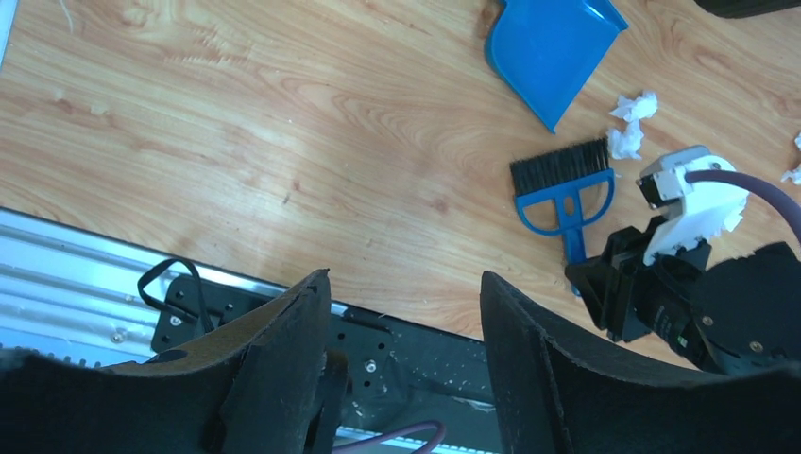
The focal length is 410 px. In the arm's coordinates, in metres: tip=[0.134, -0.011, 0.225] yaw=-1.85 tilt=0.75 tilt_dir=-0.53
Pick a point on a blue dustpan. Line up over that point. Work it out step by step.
Blue dustpan: at (552, 37)
Going straight down, the gripper lands at: (348, 207)
Error right in the picture ≈ 0.190 m
Error up in the picture ≈ 0.156 m
Picture right, in the arm's axes = (cos(yaw), sin(yaw)) = (cos(-1.85), sin(-1.85)) = (-0.276, -0.961)
Picture up, in the arm's axes = (-sin(yaw), cos(yaw)) = (0.961, -0.276)
Move = error right · picture right + error up · picture up = 0.190 · (-0.276, -0.961) + 0.156 · (0.961, -0.276) = (0.097, -0.226) m
Target = tip + move = (0.134, -0.011) + (0.097, -0.226) = (0.231, -0.237) m
Distance to move = √(0.097² + (-0.226)²) = 0.246 m
Lined up before moving (within 0.02 m)? 0.246 ≥ 0.02, so no
